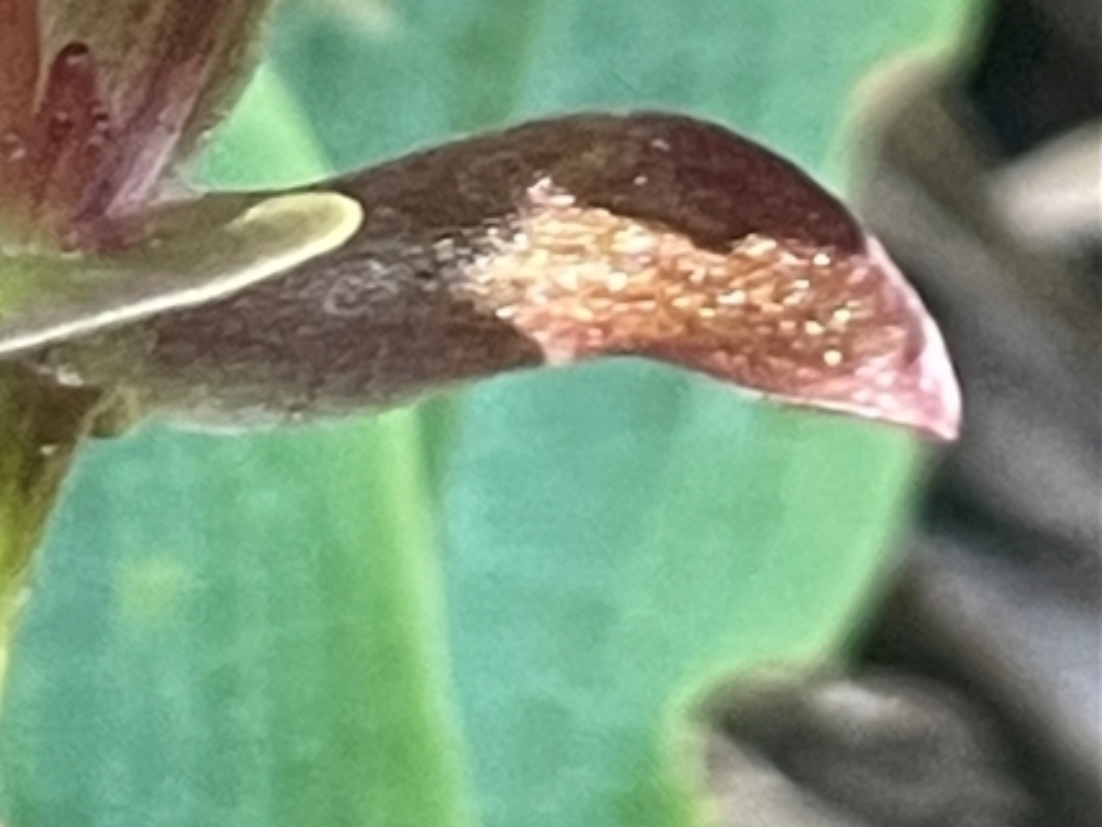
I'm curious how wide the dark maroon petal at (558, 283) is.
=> 0.4 cm
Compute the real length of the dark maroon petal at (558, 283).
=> 1.3 cm
